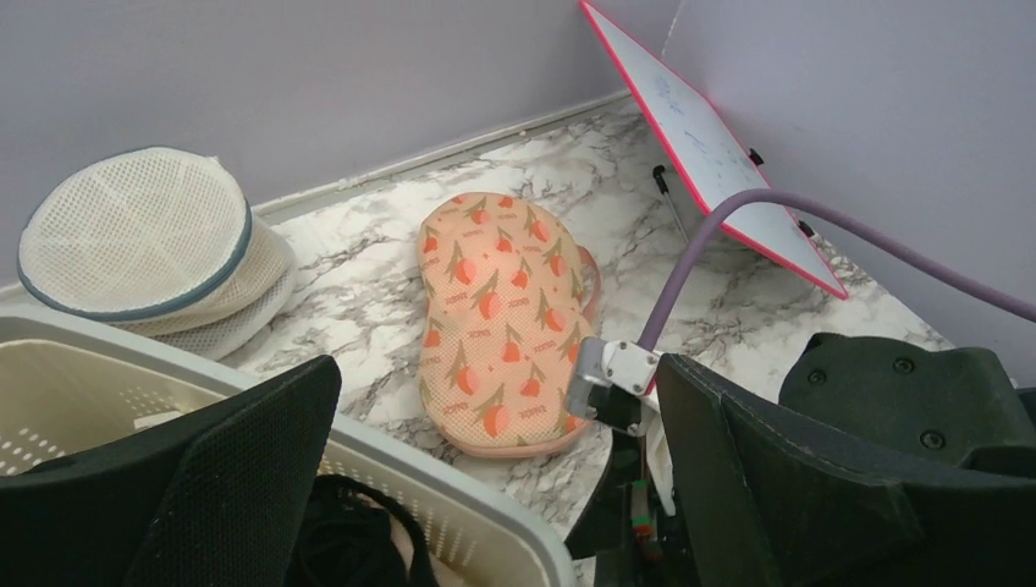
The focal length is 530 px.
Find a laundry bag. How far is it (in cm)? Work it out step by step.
Position in the image: (508, 324)
Endpoints: (425, 325), (591, 325)
Apparent size = 591 - 425 = 166 px
Real size ≈ 16.2 cm
Depth = focal length * real size / apparent size = 530 * 16.2 / 166 = 51.7 cm
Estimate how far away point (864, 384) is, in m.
0.182
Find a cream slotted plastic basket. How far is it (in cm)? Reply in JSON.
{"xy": [92, 378], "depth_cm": 29.3}
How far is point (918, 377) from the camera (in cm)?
17.6
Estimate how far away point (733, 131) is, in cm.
82.8
